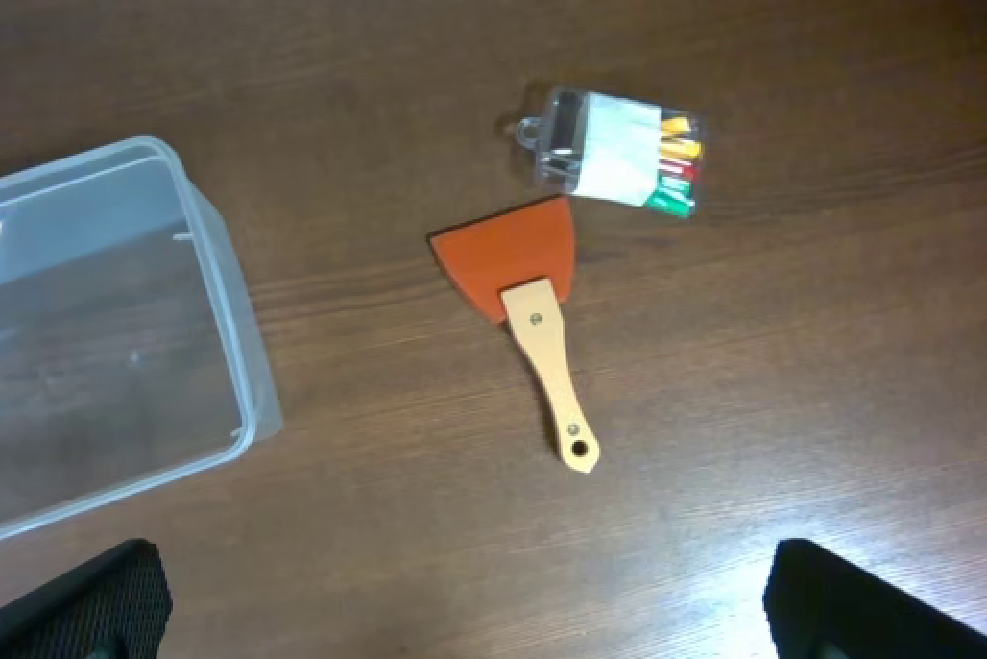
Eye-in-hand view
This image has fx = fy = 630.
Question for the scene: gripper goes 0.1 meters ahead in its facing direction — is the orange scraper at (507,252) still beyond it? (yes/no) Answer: Yes.
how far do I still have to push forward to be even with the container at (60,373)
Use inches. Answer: Approximately 12.1 inches.
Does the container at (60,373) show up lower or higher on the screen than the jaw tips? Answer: Higher.
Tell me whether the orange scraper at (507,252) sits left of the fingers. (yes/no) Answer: No.
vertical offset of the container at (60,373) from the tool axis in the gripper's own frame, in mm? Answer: 125 millimeters down.
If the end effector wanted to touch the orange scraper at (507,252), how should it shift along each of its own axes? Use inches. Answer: 1.3 inches to the right, 1.9 inches down, 13.5 inches forward.
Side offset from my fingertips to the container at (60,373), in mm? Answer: 276 millimeters to the left.
